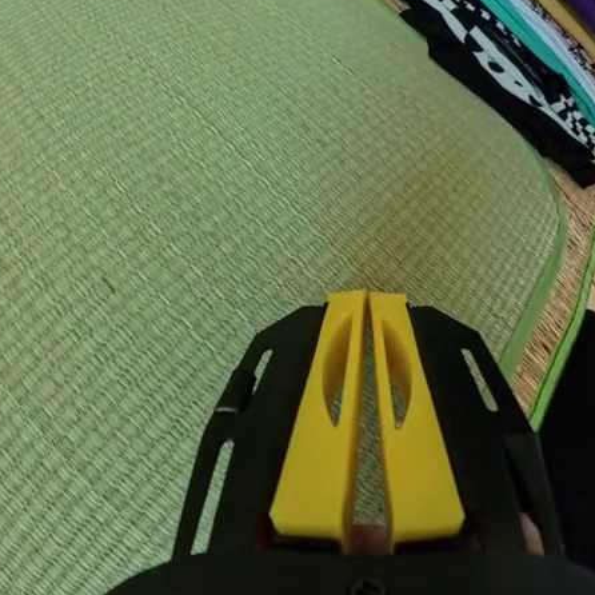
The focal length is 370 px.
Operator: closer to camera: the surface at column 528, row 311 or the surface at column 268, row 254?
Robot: The surface at column 268, row 254 is closer.
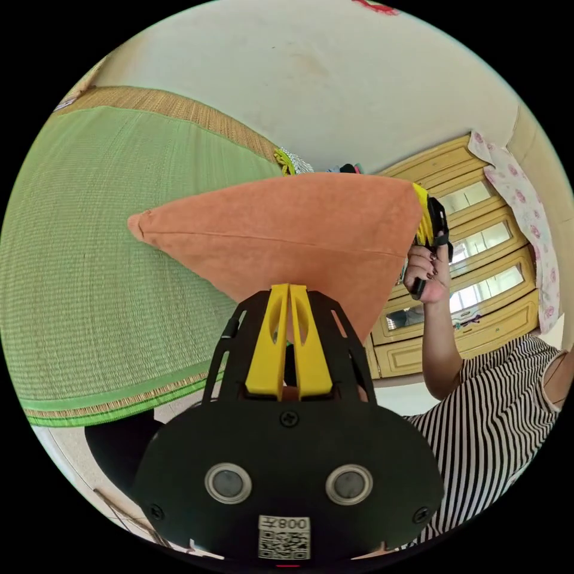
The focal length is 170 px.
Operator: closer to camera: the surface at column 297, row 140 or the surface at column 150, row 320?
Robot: The surface at column 150, row 320 is closer.
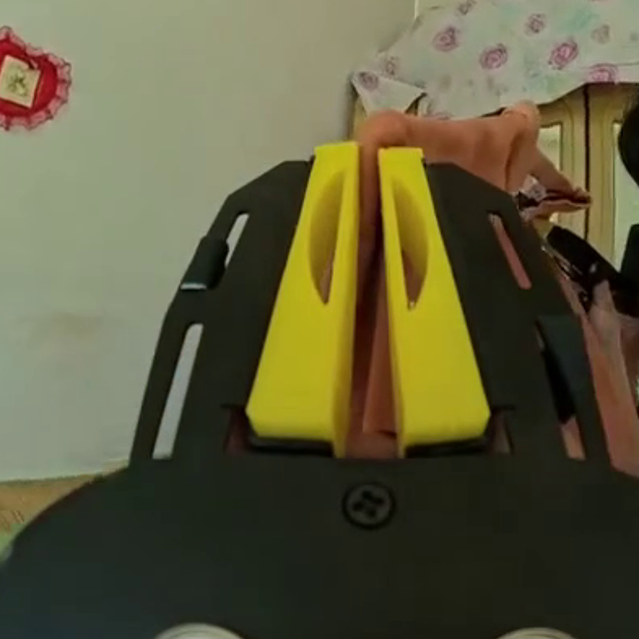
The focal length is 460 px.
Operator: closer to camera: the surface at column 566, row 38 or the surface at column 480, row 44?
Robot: The surface at column 566, row 38 is closer.
